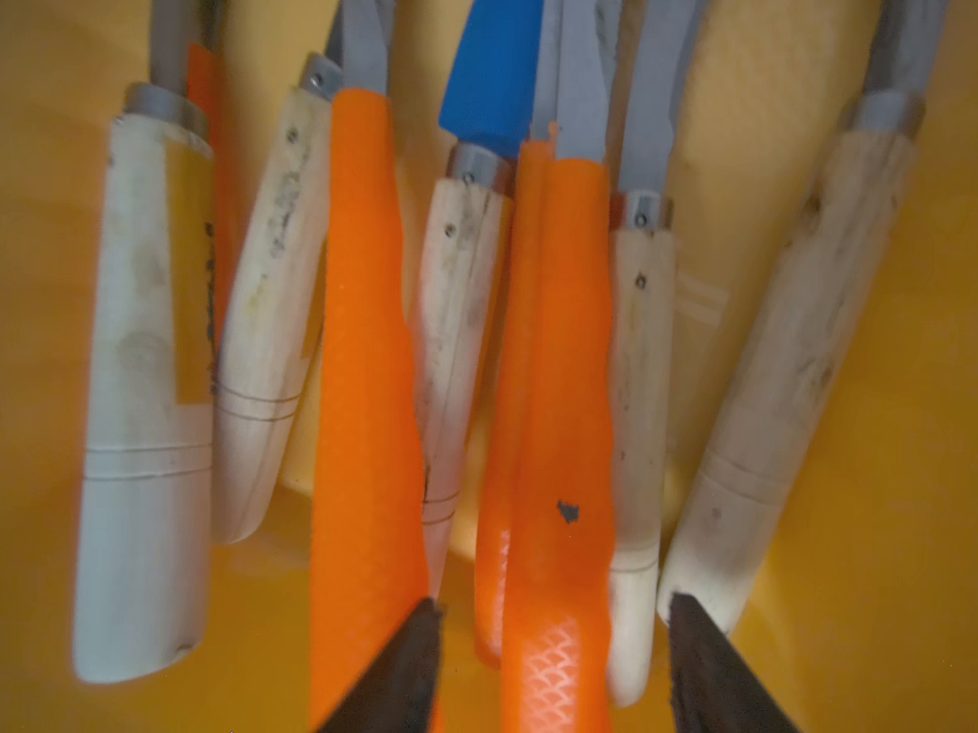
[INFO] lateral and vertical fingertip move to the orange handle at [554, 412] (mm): 5 right, then 37 up
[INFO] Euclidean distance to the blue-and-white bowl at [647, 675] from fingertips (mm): no blue-and-white bowl visible
